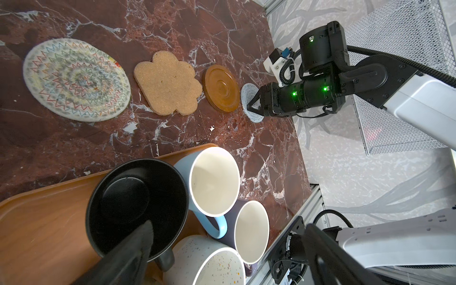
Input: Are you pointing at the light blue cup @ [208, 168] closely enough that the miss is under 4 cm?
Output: No
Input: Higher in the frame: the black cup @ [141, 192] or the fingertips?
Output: The black cup @ [141, 192]
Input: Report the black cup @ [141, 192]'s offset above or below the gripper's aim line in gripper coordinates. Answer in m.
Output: 0.078 m down
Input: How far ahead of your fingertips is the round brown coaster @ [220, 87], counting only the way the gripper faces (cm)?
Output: Approx. 33.5 cm
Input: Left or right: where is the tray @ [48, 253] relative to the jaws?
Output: Left
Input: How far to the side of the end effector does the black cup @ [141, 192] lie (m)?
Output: 0.122 m to the left
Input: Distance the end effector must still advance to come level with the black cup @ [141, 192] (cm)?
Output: Approx. 11.8 cm
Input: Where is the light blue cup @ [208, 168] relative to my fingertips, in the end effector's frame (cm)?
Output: 2.8 cm to the left / 6.4 cm down / 15.2 cm forward
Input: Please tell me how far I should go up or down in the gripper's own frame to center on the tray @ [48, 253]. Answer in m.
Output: 0.091 m down
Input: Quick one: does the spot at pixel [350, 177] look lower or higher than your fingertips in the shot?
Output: Higher
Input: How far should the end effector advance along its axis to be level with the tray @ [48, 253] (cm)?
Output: Approx. 4.5 cm
